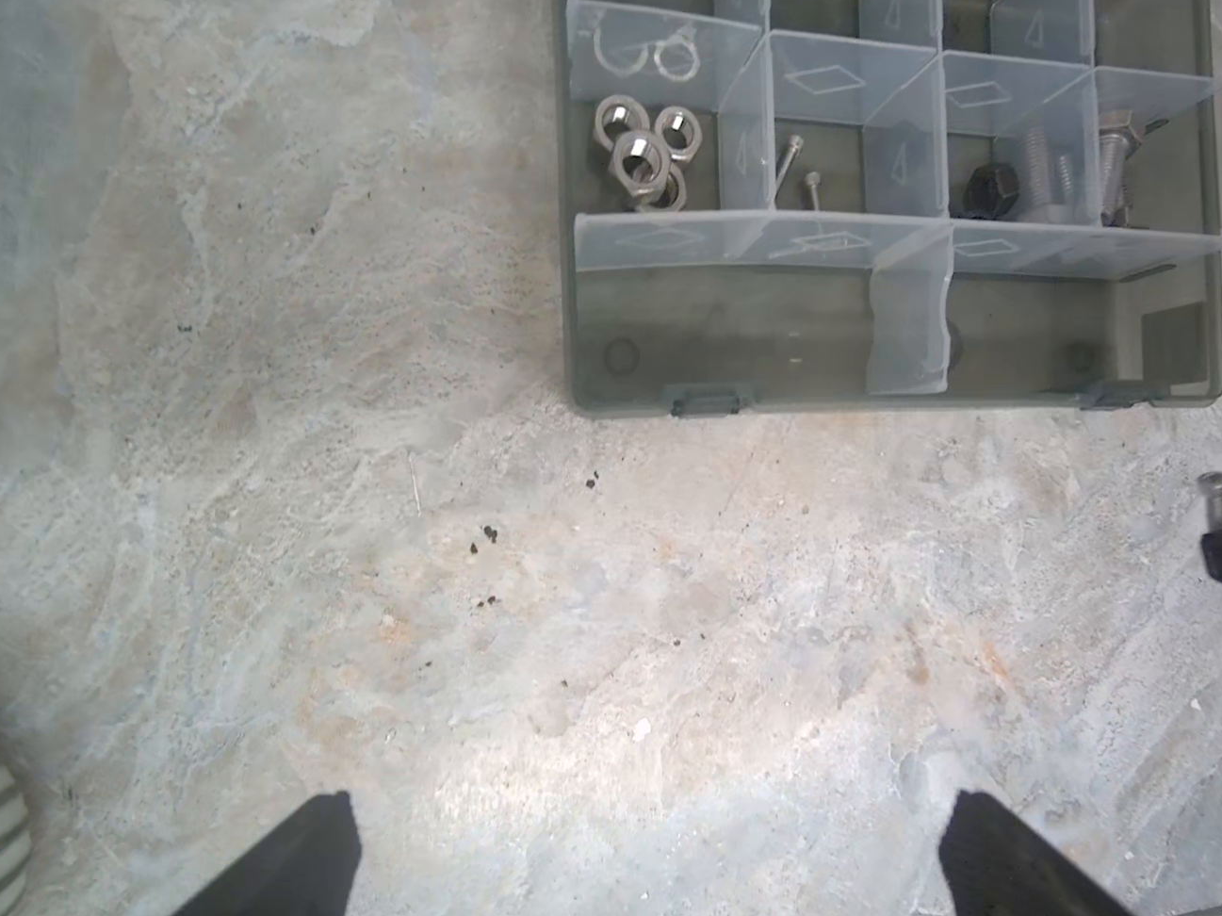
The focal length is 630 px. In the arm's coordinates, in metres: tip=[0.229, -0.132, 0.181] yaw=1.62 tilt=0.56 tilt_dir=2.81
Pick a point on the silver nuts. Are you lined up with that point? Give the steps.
Silver nuts: at (638, 155)
Going straight down, the gripper lands at: (551, 613)
Error right in the picture ≈ 0.033 m
Error up in the picture ≈ 0.178 m
Picture right, in the arm's axes = (cos(yaw), sin(yaw)) = (cos(1.62), sin(1.62)) = (-0.049, 0.999)
Picture up, in the arm's axes = (-sin(yaw), cos(yaw)) = (-0.999, -0.049)
Move = error right * picture right + error up * picture up = 0.033 * (-0.049, 0.999) + 0.178 * (-0.999, -0.049) = (-0.179, 0.024) m
New position = tip + move = (0.229, -0.132) + (-0.179, 0.024) = (0.050, -0.108) m
Distance to move = sqrt((-0.179)^2 + 0.024^2) = 0.181 m
Lined up (within 0.02 m)? 0.181 >= 0.02, so no
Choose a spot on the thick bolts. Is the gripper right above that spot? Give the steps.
Thick bolts: at (1115, 164)
Going straight down, the gripper lands at: (551, 613)
Error right in the picture ≈ 0.262 m
Error up in the picture ≈ 0.192 m
Picture right, in the arm's axes = (cos(yaw), sin(yaw)) = (cos(1.62), sin(1.62)) = (-0.049, 0.999)
Picture up, in the arm's axes = (-sin(yaw), cos(yaw)) = (-0.999, -0.049)
Move = error right * picture right + error up * picture up = 0.262 * (-0.049, 0.999) + 0.192 * (-0.999, -0.049) = (-0.205, 0.252) m
New position = tip + move = (0.229, -0.132) + (-0.205, 0.252) = (0.024, 0.120) m
Distance to move = sqrt((-0.205)^2 + 0.252^2) = 0.325 m
Lined up (within 0.02 m)? 0.325 >= 0.02, so no
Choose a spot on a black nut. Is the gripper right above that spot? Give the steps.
Black nut: at (991, 185)
Going straight down, the gripper lands at: (551, 613)
Error right in the picture ≈ 0.202 m
Error up in the picture ≈ 0.181 m
Picture right, in the arm's axes = (cos(yaw), sin(yaw)) = (cos(1.62), sin(1.62)) = (-0.049, 0.999)
Picture up, in the arm's axes = (-sin(yaw), cos(yaw)) = (-0.999, -0.049)
Move = error right * picture right + error up * picture up = 0.202 * (-0.049, 0.999) + 0.181 * (-0.999, -0.049) = (-0.191, 0.193) m
New position = tip + move = (0.229, -0.132) + (-0.191, 0.193) = (0.038, 0.061) m
Distance to move = sqrt((-0.191)^2 + 0.193^2) = 0.272 m
Lined up (within 0.02 m)? 0.272 >= 0.02, so no
